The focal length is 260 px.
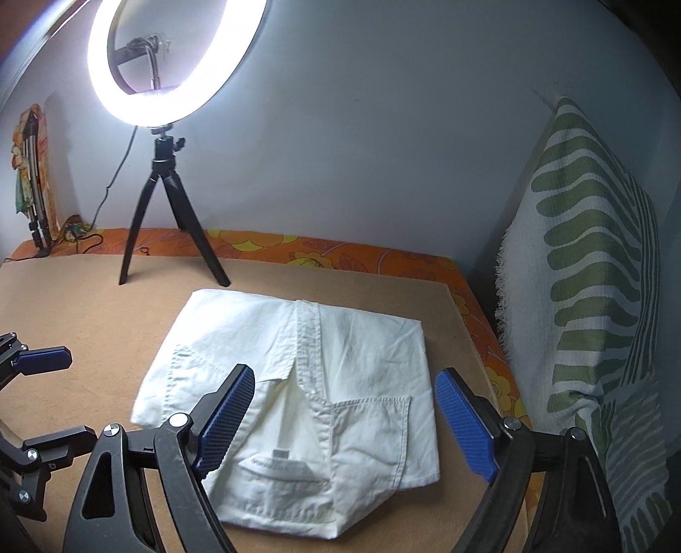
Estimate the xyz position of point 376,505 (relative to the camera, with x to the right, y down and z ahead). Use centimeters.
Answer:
(2.7, 16.3, 15.3)

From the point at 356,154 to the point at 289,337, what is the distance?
27.7cm

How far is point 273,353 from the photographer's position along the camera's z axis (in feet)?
0.719

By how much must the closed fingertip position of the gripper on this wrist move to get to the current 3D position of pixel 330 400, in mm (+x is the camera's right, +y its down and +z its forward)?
(-11, 47, 66)

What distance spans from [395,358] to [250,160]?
1.098ft

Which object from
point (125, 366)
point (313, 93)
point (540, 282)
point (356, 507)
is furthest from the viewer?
point (540, 282)

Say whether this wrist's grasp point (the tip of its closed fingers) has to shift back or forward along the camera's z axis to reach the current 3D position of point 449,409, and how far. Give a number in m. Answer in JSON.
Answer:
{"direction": "back", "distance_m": 0.035}

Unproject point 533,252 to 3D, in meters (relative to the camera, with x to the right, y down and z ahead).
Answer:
(0.304, -0.067, 0.333)

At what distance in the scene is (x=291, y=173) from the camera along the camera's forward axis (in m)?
0.359

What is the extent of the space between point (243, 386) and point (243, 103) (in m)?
0.362

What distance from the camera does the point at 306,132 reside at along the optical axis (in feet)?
1.034

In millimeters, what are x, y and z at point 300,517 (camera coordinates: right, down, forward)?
(-31, 167, 142)

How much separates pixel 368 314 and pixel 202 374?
178 mm

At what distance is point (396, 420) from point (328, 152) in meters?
0.348

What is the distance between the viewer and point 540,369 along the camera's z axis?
0.311 meters

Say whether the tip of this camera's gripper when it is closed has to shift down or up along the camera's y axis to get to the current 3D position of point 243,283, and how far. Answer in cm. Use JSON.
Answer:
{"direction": "up", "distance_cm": 5.1}

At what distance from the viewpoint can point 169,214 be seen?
37.4 cm

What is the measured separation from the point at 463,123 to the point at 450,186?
11.1 centimetres

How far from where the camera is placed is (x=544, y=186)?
11.85 inches

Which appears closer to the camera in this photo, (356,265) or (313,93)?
(313,93)

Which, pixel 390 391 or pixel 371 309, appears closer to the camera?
pixel 390 391

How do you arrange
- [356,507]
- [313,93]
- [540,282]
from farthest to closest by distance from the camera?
[540,282] > [313,93] > [356,507]

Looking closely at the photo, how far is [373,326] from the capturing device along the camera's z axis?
0.885 feet

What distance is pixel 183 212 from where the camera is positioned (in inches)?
10.33

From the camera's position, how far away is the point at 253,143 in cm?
31.7

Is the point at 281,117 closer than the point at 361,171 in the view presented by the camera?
Yes

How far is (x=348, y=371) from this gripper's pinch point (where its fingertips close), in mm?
98
